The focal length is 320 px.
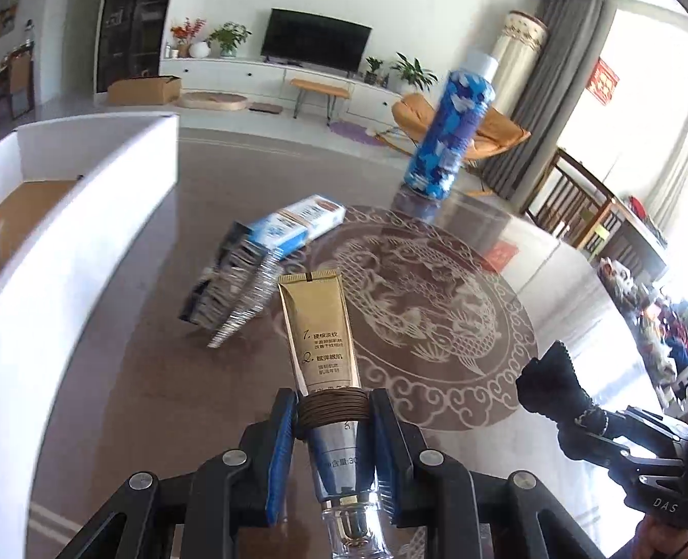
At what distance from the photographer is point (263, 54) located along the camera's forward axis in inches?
88.19

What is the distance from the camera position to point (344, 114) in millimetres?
2523

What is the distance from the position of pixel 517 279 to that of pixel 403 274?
232 mm

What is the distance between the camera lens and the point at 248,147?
49.9 cm

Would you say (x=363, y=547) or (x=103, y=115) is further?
(x=103, y=115)

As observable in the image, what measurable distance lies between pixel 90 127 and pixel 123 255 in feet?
0.67

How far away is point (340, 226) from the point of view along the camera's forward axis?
39.1cm

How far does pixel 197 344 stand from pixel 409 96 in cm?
227.8

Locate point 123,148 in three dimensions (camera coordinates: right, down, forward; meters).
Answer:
(-0.197, -0.129, 0.220)

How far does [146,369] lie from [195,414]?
0.05 metres

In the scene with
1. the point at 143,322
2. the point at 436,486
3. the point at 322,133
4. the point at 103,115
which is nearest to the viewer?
the point at 436,486

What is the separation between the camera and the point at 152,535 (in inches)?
1.62

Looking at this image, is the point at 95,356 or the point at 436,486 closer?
the point at 436,486

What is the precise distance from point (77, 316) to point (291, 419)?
21.4 cm

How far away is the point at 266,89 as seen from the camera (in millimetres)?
2333

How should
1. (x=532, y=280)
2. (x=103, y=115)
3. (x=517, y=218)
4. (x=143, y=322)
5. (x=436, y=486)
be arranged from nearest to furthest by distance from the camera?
1. (x=436, y=486)
2. (x=143, y=322)
3. (x=103, y=115)
4. (x=532, y=280)
5. (x=517, y=218)

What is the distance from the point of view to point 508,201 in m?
2.48

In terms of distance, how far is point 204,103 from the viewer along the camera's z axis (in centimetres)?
207.5

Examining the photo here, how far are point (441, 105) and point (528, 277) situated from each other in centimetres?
32.3

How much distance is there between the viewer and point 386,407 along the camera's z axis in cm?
9.9

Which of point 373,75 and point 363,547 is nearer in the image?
point 363,547

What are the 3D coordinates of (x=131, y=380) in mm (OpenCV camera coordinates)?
(-155, 69, 182)

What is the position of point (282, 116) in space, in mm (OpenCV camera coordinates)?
(-482, -1355, 2311)
